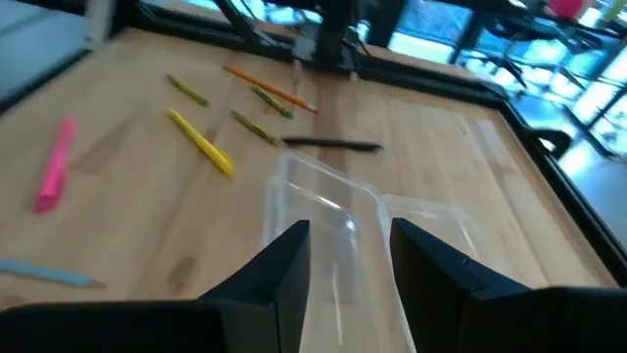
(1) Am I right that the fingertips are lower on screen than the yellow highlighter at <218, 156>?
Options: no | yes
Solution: yes
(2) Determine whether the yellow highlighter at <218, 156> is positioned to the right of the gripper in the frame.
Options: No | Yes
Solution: No
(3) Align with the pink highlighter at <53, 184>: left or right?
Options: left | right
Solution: left
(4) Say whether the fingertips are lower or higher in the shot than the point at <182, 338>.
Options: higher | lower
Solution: higher
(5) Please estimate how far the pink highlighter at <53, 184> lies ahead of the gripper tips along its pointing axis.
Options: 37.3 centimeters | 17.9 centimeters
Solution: 17.9 centimeters
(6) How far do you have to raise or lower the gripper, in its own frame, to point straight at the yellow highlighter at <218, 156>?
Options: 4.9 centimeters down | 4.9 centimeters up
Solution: 4.9 centimeters down
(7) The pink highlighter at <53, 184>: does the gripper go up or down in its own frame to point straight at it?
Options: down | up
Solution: down
